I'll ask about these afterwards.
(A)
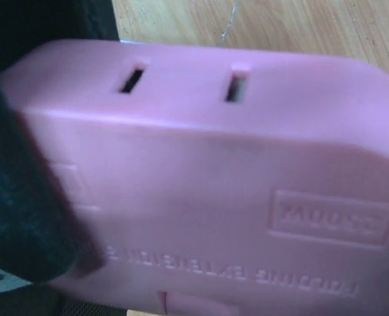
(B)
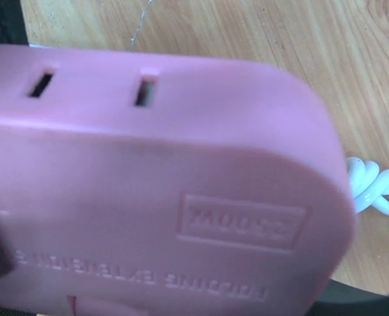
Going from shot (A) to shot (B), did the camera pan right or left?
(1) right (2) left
1
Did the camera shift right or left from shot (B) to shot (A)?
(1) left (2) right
1
